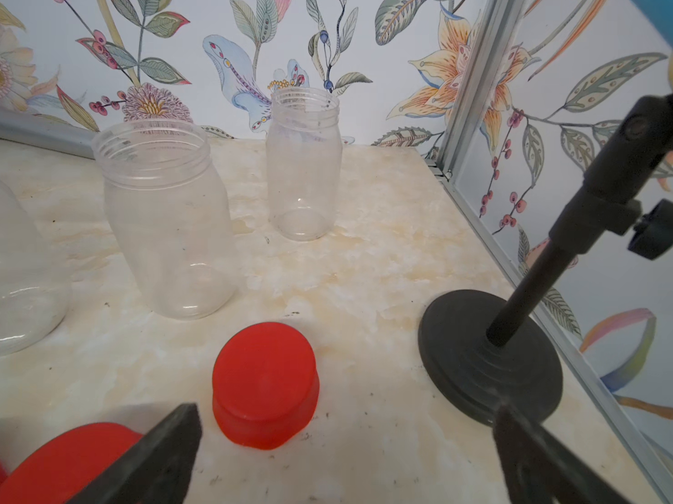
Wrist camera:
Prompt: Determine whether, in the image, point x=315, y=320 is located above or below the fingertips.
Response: In the image, point x=315, y=320 is above the fingertips.

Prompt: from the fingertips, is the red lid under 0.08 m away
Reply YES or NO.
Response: NO

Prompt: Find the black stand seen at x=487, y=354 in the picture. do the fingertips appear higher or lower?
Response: The fingertips are lower in the picture.

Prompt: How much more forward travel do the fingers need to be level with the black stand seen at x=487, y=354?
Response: 0.121 m in the pointing direction.

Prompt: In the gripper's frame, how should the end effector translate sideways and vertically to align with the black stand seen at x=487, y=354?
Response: Go 0.110 m right and 0.088 m down.

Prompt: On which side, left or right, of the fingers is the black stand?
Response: Right, judging by the image.

